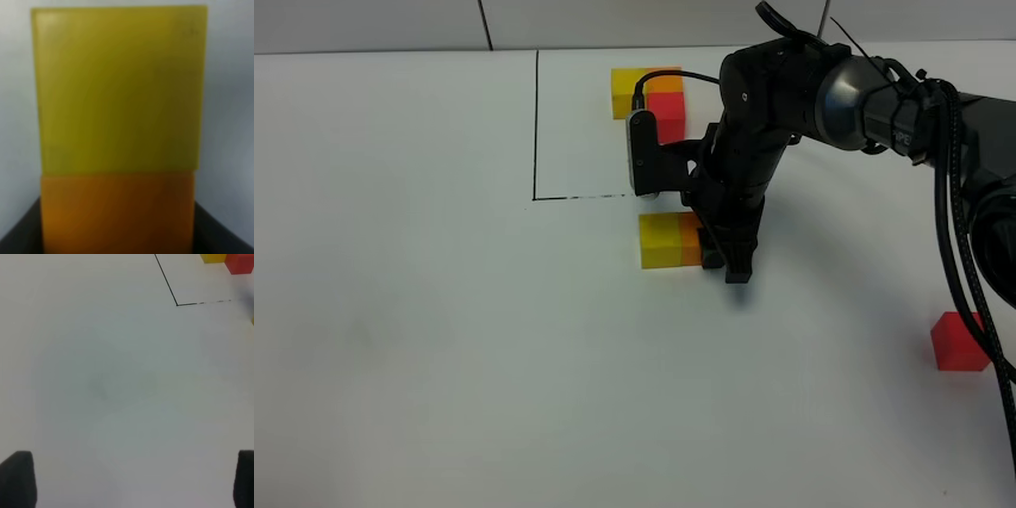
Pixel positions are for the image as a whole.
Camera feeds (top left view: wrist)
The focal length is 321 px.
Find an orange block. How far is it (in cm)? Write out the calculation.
Location: (116, 212)
Endpoints: (41, 212), (193, 212)
Size in pixels = 193 - 41 = 152 px
True size: about 4.4 cm
Depth = focal length * true size / size in pixels = 321 * 4.4 / 152 = 9.3 cm
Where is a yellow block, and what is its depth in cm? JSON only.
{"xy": [118, 90], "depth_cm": 8.3}
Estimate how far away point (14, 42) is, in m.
0.108
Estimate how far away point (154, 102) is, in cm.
8.5
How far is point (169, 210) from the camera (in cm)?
9.3
